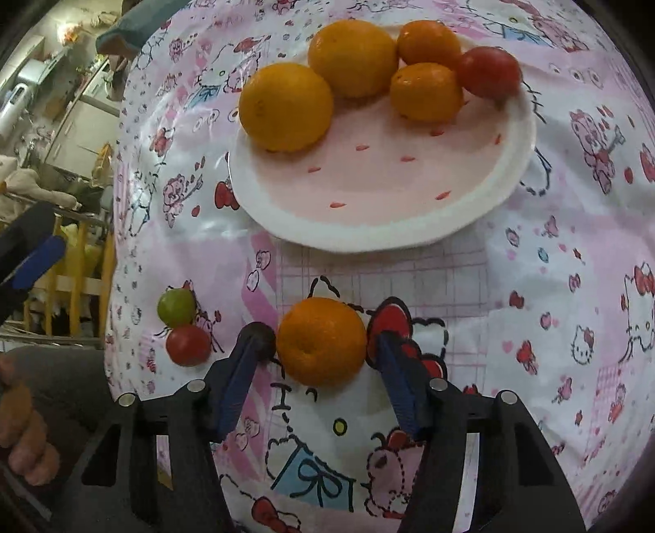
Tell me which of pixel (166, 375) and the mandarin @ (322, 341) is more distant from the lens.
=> Pixel (166, 375)
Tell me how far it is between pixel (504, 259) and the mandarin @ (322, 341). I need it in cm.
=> 9.2 centimetres
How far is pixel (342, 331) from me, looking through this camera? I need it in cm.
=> 10.7 centimetres
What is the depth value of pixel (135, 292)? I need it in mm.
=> 202 millimetres
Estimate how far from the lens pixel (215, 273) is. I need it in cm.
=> 17.3 centimetres
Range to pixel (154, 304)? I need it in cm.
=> 19.3 centimetres
